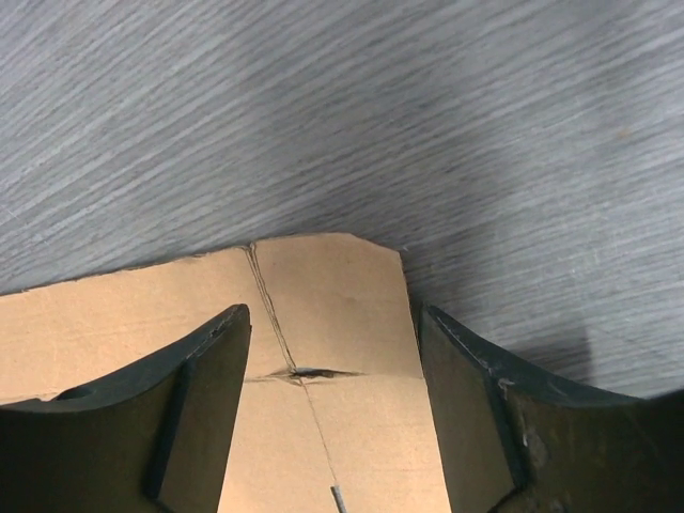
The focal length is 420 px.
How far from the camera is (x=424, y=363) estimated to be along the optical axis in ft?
0.46

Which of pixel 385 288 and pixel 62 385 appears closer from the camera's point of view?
pixel 385 288

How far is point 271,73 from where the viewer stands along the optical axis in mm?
137

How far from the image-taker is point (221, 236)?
0.16 m

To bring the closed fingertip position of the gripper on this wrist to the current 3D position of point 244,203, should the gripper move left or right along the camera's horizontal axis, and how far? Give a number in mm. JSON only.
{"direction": "left", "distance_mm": 32}

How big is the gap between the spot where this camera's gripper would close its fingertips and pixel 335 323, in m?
0.01

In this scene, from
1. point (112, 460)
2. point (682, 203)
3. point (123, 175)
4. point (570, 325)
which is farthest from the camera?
point (123, 175)

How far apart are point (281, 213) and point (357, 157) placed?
3.5 cm

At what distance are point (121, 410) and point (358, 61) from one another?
0.373 ft

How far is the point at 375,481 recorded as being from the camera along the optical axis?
18.5cm

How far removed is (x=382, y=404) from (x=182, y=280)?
0.317 ft

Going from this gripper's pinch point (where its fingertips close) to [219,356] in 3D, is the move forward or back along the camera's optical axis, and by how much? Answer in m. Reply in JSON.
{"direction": "back", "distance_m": 0.037}

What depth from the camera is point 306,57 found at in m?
0.13

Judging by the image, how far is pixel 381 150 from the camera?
13.6 cm

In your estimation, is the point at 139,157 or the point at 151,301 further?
the point at 151,301

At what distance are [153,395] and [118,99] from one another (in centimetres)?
12.5

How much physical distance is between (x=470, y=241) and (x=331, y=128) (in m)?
0.06

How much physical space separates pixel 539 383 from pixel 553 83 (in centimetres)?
8.7

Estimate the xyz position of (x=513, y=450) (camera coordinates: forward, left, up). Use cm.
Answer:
(6.9, -2.9, -3.1)

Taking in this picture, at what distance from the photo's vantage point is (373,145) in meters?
0.14

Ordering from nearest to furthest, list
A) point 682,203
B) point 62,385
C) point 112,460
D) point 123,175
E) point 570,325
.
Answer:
point 112,460 < point 682,203 < point 570,325 < point 123,175 < point 62,385

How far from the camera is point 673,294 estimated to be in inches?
5.05

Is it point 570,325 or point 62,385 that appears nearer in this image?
point 570,325

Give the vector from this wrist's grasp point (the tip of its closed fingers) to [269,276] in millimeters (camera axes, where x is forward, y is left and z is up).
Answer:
(13, 24, 12)

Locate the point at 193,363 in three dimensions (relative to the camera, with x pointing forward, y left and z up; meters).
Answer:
(0.094, 0.032, -0.023)

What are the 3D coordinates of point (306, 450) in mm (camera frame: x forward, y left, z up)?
(189, 14, -85)

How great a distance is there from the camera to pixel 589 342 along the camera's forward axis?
140mm
